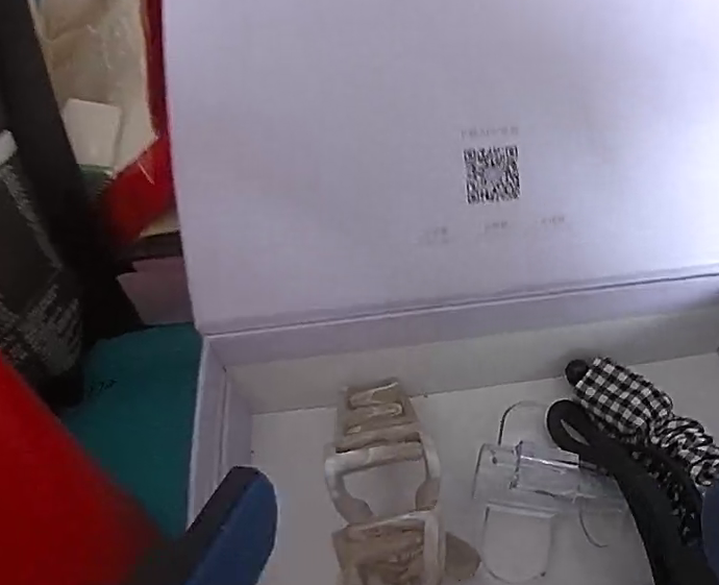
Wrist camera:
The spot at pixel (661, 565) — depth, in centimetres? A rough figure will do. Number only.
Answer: 18
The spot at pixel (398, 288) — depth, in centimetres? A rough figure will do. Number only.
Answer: 22
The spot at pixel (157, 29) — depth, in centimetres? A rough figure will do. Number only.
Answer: 25
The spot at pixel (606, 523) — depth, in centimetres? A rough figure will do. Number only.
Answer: 21
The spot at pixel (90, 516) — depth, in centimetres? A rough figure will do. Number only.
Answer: 18
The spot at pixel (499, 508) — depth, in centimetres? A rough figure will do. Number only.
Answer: 23
